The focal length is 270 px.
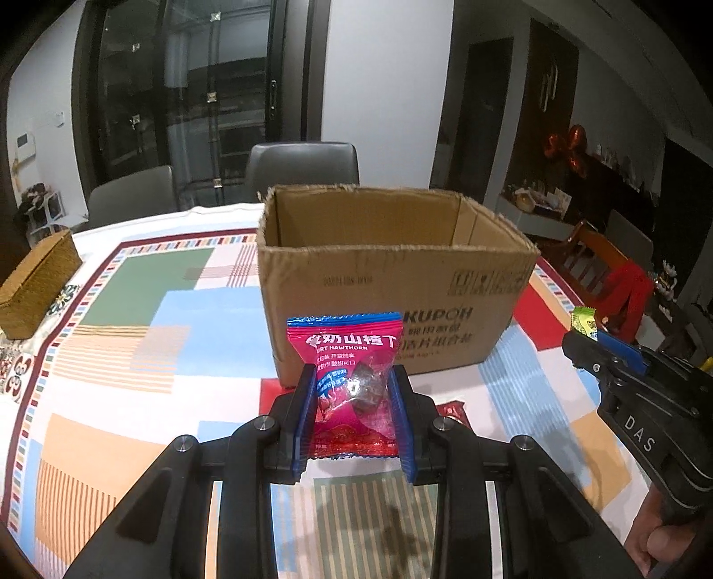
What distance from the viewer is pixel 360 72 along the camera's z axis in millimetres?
922

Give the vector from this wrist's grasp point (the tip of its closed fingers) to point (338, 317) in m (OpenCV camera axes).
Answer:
(-0.007, -0.028, 0.002)

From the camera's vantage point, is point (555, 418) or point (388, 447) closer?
point (388, 447)

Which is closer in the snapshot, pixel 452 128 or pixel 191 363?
pixel 191 363

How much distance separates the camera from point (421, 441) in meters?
0.069

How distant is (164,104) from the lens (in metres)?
0.906

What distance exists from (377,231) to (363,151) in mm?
1103

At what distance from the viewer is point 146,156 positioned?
1.115m

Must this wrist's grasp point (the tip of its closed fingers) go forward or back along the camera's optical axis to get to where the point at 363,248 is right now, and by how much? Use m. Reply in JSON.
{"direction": "forward", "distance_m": 0.035}

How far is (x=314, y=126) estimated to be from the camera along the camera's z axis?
1098 mm

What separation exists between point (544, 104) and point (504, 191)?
98.9cm

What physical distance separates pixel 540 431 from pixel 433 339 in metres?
0.171

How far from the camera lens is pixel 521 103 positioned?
157.0 cm

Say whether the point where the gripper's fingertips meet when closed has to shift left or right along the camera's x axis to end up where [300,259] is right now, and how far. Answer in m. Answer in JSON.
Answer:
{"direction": "left", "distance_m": 0.032}

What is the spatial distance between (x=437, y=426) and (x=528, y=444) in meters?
0.030

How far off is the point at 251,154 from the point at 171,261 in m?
0.556

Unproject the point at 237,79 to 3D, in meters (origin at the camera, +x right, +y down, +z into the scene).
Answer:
(-0.575, -1.110, 0.933)

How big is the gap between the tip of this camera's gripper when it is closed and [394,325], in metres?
0.031

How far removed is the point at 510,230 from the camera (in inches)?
9.21

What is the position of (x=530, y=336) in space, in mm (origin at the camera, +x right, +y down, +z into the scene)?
(252, 48, 329)

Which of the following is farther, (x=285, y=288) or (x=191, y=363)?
(x=191, y=363)

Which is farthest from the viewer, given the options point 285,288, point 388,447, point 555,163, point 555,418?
point 555,163

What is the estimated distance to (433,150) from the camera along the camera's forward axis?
1.218 m

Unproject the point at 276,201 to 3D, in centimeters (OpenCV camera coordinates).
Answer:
(-8.1, -10.8, 26.9)

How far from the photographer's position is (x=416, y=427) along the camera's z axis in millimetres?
74

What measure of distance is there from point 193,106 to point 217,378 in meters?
1.492

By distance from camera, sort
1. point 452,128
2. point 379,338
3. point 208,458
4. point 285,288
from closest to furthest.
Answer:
point 208,458, point 379,338, point 285,288, point 452,128
